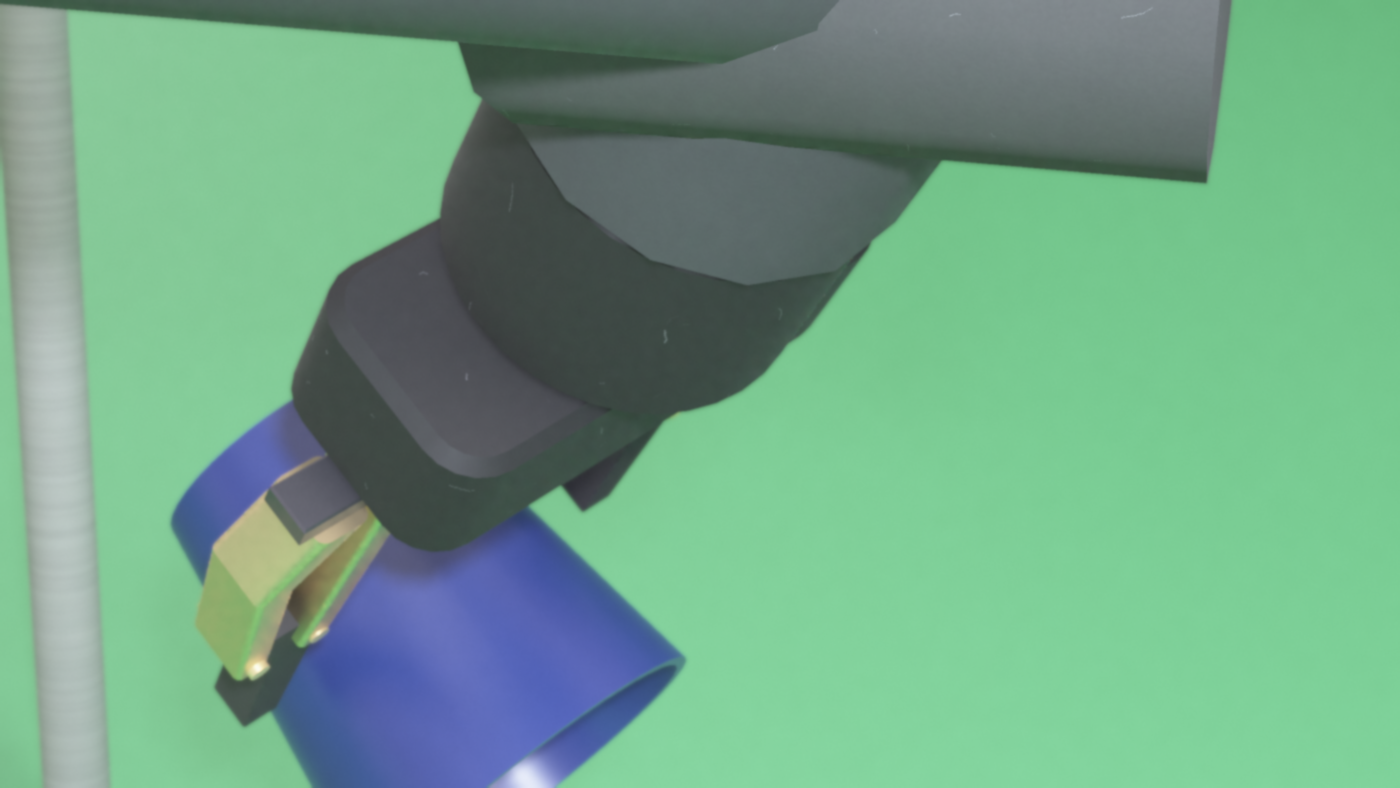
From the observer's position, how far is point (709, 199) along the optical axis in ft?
1.277

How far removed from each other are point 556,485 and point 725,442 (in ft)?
3.647

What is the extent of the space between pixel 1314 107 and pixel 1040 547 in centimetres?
117.5

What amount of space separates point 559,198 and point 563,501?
108.5 centimetres

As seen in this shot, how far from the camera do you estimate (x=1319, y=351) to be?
1.787 m

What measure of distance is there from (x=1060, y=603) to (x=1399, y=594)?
19.1 cm

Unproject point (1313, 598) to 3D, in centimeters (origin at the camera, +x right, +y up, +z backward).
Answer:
(33.5, -11.2, -139.1)

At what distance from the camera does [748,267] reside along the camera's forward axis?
1.326 ft

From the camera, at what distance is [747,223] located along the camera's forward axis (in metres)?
0.394

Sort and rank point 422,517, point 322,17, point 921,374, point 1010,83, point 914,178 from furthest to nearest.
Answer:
1. point 921,374
2. point 422,517
3. point 914,178
4. point 1010,83
5. point 322,17

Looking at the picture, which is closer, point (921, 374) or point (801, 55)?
point (801, 55)

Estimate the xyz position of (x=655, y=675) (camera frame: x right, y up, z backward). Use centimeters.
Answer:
(-1.1, -6.8, -61.6)

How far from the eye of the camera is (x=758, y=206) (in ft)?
1.278

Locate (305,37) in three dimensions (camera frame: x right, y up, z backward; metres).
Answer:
(-0.410, 0.370, -2.648)

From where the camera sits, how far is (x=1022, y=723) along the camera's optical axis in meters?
1.242

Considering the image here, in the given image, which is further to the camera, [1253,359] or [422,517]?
[1253,359]

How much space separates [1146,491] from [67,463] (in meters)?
0.733

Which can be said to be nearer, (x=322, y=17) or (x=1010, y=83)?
(x=322, y=17)

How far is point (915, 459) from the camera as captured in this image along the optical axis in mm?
1569

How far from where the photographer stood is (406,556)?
22.36 inches

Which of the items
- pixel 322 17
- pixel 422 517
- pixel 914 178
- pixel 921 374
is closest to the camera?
pixel 322 17

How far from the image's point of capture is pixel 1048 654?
1.315 m

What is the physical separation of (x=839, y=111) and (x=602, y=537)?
1099mm
